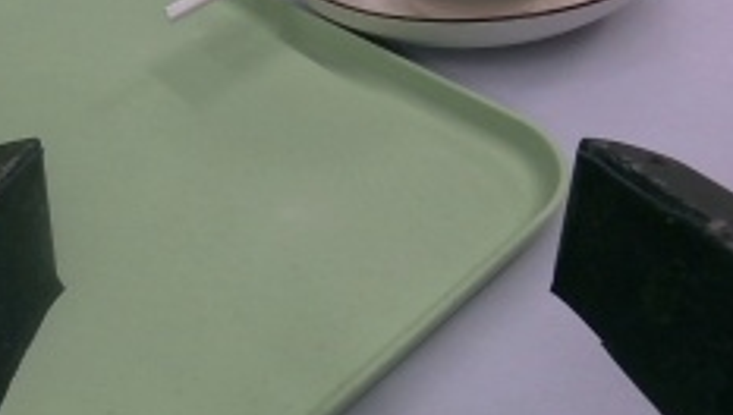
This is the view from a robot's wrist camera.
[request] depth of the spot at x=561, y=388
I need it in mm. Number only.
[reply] 193
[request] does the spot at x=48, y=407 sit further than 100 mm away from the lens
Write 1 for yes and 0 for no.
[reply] 1
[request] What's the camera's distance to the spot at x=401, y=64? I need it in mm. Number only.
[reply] 280
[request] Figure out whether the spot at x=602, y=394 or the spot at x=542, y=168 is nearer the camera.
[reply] spot at x=602, y=394
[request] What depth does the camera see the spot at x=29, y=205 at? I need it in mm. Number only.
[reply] 89
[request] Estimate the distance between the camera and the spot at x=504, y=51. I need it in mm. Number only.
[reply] 307
